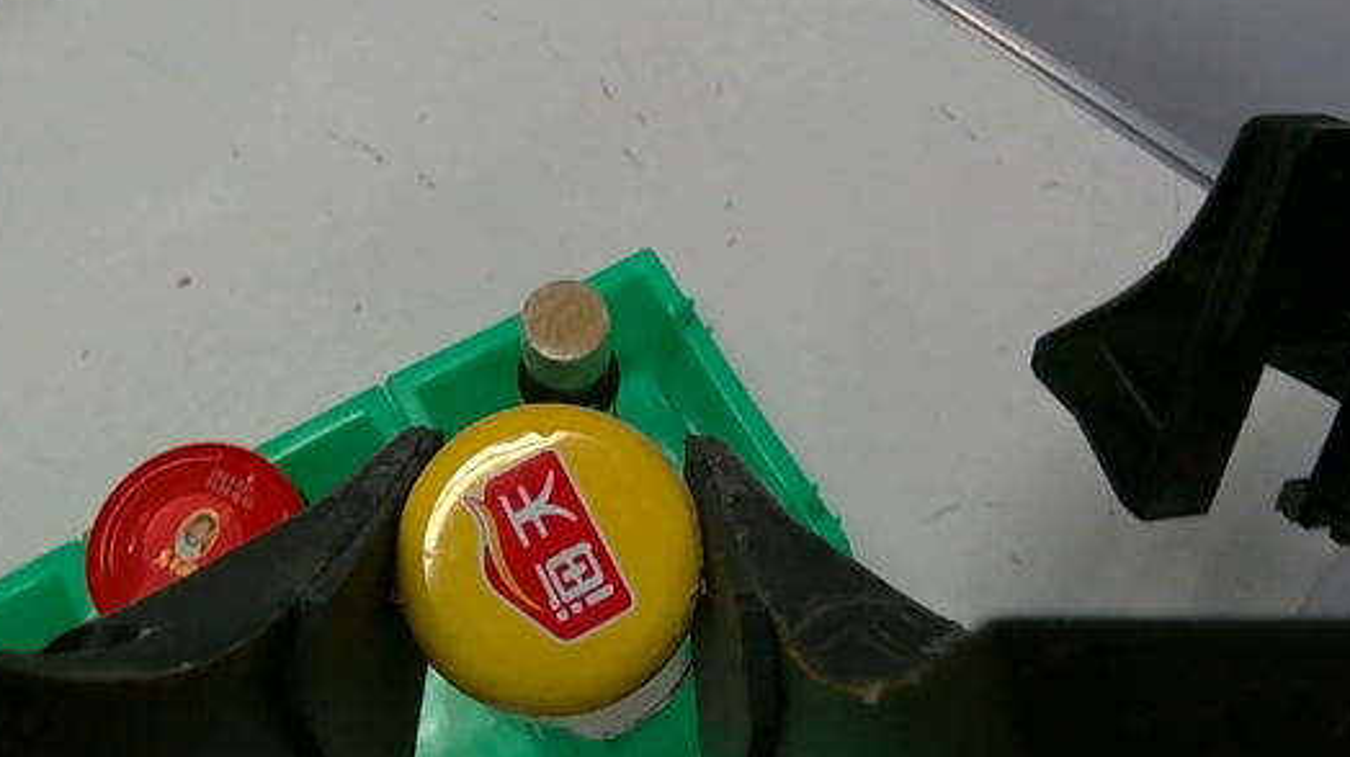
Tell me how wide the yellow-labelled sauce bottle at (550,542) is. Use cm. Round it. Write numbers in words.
three centimetres
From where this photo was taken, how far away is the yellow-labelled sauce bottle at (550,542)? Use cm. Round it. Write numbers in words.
ten centimetres
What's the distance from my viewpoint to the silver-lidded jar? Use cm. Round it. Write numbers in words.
thirty-one centimetres
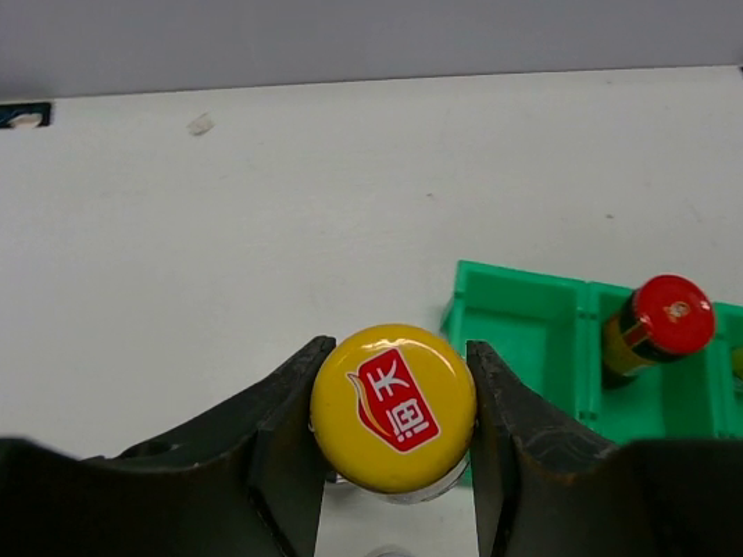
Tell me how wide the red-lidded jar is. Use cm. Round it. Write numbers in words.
six centimetres
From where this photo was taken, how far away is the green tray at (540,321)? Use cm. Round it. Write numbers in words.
fifty-five centimetres
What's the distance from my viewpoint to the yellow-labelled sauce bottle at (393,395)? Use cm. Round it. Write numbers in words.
ten centimetres
